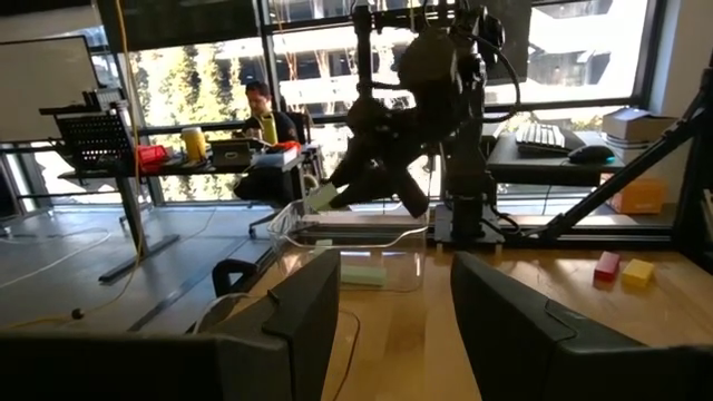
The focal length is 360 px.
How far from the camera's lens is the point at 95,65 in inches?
130.97

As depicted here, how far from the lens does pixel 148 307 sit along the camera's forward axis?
2.132 meters

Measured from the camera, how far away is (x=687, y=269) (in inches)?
22.66

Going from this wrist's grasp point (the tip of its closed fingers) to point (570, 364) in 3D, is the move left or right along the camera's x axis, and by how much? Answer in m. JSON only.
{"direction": "right", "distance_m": 0.021}

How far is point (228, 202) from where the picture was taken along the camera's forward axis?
3.619 m

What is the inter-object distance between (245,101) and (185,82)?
61.8 centimetres

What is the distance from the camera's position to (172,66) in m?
3.393

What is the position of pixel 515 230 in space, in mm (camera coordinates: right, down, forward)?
(308, 52, 712)

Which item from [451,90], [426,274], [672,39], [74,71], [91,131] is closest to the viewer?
[451,90]

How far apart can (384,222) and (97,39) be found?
12.789 feet

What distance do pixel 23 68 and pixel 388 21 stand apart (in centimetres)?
377.2

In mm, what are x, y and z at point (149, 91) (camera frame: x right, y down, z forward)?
(-2050, -1092, 3488)

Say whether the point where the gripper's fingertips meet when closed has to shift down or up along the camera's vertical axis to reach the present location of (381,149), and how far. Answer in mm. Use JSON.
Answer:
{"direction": "up", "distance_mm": 86}

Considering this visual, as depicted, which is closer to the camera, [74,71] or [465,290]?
[465,290]

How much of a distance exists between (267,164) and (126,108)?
0.905m

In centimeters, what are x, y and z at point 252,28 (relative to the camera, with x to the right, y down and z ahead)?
(-96.3, -157.0, 320.7)

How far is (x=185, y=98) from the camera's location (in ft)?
11.347

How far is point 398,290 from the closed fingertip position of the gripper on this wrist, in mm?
486

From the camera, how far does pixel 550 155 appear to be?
3.558 feet

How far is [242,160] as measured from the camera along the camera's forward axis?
204.4 cm

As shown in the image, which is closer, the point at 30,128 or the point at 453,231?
the point at 453,231

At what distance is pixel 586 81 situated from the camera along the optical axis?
3027mm

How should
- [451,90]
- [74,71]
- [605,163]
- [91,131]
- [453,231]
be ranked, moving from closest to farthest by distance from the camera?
[451,90], [453,231], [605,163], [91,131], [74,71]

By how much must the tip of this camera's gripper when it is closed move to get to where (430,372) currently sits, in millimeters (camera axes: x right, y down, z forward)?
(71, 175, 302)

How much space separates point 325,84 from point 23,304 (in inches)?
106.84

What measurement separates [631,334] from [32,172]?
4.888m

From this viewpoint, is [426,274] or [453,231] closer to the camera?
[426,274]
